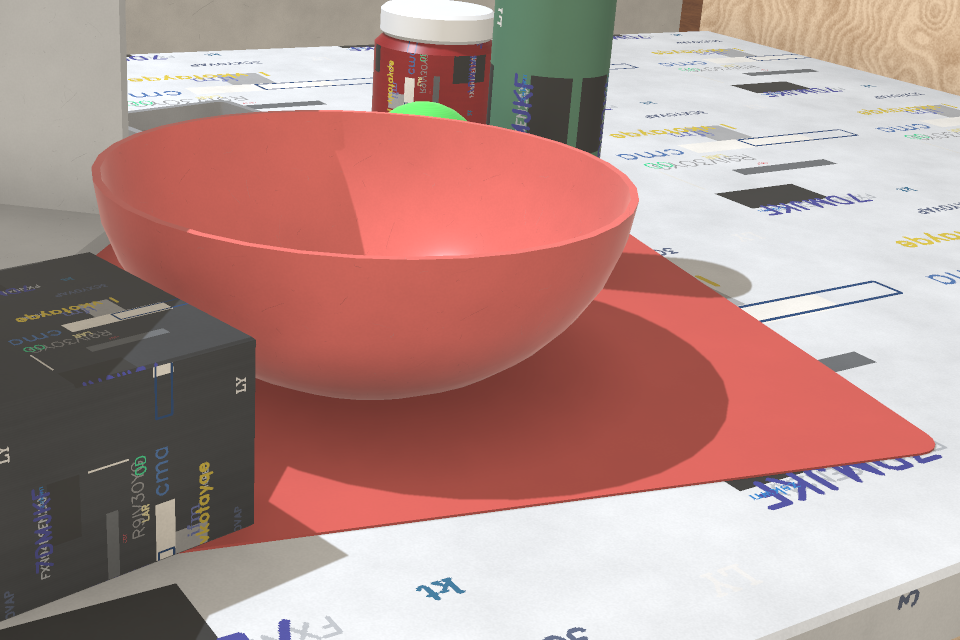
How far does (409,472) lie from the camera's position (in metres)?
0.43

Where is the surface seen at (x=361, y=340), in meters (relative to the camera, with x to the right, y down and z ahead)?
(-0.037, 0.006, 0.418)

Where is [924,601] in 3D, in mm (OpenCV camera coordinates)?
(131, 83, 395)

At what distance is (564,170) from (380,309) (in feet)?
0.54

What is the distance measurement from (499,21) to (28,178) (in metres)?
0.23

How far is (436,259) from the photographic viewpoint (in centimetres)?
40.4

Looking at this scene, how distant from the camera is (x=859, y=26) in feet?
3.92

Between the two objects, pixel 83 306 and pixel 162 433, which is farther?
pixel 83 306

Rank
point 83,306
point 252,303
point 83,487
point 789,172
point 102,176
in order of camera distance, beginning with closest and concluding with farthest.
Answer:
1. point 83,487
2. point 83,306
3. point 252,303
4. point 102,176
5. point 789,172

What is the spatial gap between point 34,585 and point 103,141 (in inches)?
12.53

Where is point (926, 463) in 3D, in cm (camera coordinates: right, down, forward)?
(15.5, 5.0, 46.4)

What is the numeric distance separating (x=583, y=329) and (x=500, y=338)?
0.13 metres

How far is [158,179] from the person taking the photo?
52.7cm

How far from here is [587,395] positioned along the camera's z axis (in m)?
0.49

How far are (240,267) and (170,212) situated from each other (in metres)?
0.14

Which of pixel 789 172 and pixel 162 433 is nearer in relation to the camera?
pixel 162 433

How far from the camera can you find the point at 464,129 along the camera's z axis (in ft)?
1.89

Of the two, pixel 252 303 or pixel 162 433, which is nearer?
pixel 162 433

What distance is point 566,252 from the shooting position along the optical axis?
0.43 metres

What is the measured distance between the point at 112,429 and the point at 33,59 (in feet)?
1.05

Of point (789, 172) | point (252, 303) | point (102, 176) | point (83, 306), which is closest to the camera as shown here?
point (83, 306)

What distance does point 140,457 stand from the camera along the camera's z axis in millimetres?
354

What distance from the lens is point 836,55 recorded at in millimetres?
1221
